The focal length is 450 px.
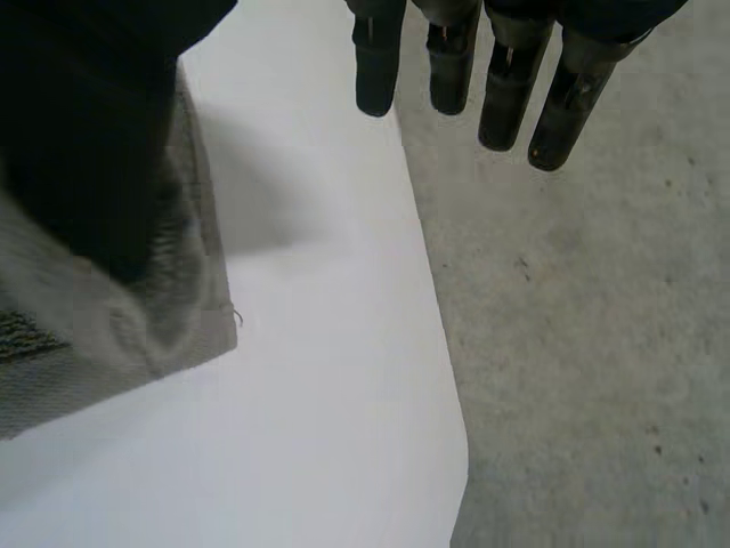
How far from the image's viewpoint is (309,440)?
242 millimetres

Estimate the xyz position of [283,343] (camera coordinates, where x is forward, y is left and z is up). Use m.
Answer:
(0.235, 0.041, -0.038)

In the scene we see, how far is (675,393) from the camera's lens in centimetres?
48.2

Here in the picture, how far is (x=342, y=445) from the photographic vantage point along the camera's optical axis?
0.275 metres

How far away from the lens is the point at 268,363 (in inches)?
8.68

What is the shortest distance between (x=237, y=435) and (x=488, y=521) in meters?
0.520

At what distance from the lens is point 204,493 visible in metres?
0.170

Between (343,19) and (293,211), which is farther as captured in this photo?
(343,19)

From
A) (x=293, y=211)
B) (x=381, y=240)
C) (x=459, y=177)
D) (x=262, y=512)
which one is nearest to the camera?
(x=262, y=512)

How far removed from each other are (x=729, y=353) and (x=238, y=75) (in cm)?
53.0

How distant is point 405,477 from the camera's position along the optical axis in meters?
0.361

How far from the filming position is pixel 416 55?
529 mm

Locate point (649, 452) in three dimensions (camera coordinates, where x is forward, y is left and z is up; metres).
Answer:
(0.500, -0.325, -0.205)

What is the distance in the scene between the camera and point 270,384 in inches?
8.64

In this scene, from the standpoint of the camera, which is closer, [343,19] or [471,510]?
[343,19]

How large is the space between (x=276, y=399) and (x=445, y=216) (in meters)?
0.377

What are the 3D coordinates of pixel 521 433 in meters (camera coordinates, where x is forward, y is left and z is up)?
(0.552, -0.198, -0.201)

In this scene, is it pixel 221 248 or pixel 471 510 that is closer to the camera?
pixel 221 248

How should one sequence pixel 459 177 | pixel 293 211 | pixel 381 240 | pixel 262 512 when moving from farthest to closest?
pixel 459 177
pixel 381 240
pixel 293 211
pixel 262 512

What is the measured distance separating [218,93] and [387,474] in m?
0.276

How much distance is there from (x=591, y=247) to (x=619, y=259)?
3.1 cm

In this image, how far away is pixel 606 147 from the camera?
47.1cm

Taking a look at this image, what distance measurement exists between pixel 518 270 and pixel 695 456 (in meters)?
0.274
